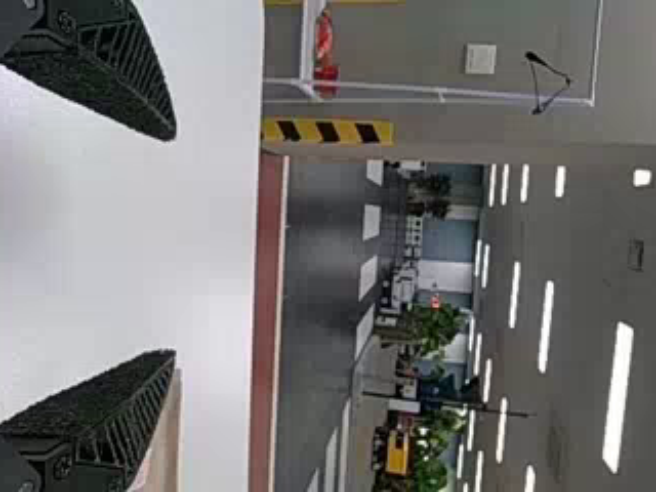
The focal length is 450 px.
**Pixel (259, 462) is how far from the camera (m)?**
The distance between the lens and pixel (259, 462) is 3.1 m.

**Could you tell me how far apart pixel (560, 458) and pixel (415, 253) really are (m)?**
The Euclidean distance from pixel (560, 458) to pixel (415, 253) measures 5.9 m.

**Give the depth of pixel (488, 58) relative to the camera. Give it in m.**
In this image, the depth of pixel (488, 58) is roughly 1.9 m.

